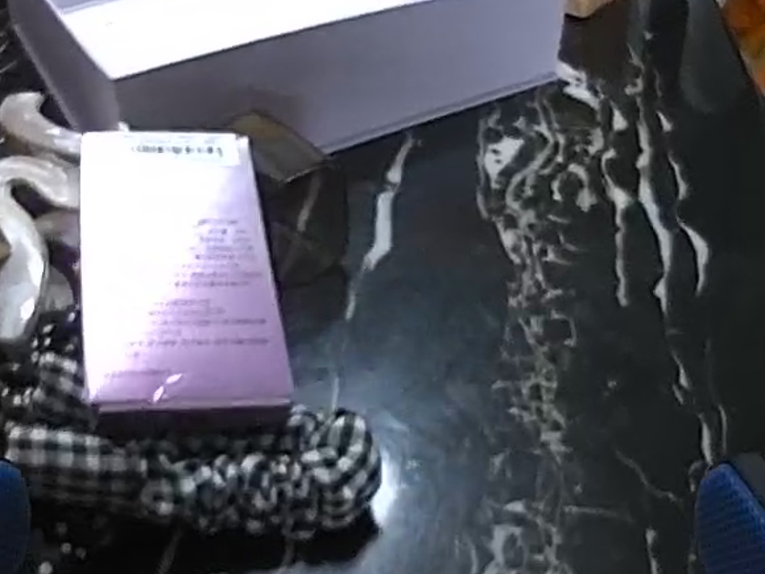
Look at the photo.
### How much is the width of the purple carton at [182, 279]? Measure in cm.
Approximately 5 cm.

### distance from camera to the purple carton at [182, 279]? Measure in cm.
Approximately 20 cm.

